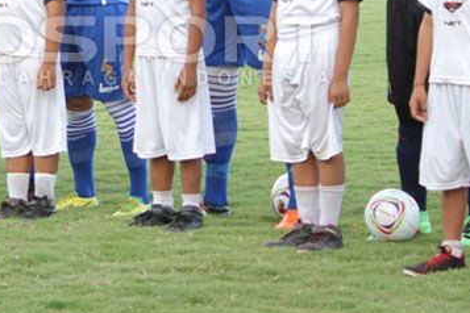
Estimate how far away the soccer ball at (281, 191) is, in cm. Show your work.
Edge pixels: (278, 175), (281, 215)
Real span: about 20.8 cm
Span in the image = sqrt((281 - 278)^2 + (215 - 175)^2) = 40 px
Focal length: about 1510 px
Depth = focal length * real span / span in the image = 1510 * 20.8 / 40 = 785.2 cm
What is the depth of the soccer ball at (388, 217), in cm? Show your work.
Edge pixels: (363, 215), (420, 214)
Real span: about 27.1 cm
Span in the image = sqrt((420 - 363)^2 + (215 - 214)^2) = 57 px
Depth = focal length * real span / span in the image = 1510 * 27.1 / 57 = 717.9 cm
